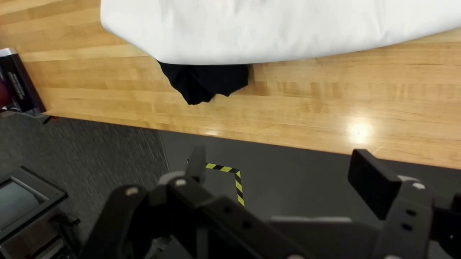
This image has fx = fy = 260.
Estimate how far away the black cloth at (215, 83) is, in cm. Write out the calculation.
Actual size ≈ 13.5 cm
Edges: (170, 82), (246, 85)
Size in pixels = √((246 - 170)² + (85 - 82)²) = 76 px
Depth = focal length · actual size / size in pixels = 260 · 13.5 / 76 = 46.2 cm
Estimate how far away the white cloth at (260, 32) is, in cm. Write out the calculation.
Actual size ≈ 47.2 cm
Edges: (110, 32), (441, 32)
Size in pixels = 441 - 110 = 331 px
Depth = focal length · actual size / size in pixels = 260 · 47.2 / 331 = 37.1 cm
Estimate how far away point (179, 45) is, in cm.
39.5
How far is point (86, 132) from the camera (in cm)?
261.6
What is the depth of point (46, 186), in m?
3.65
